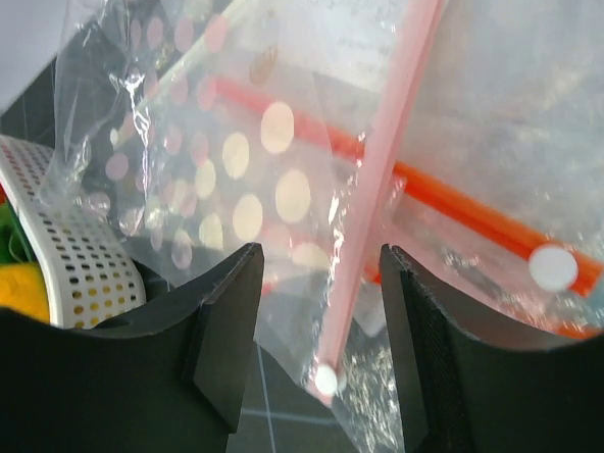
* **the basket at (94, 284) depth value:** 32 centimetres
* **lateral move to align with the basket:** 19 centimetres left
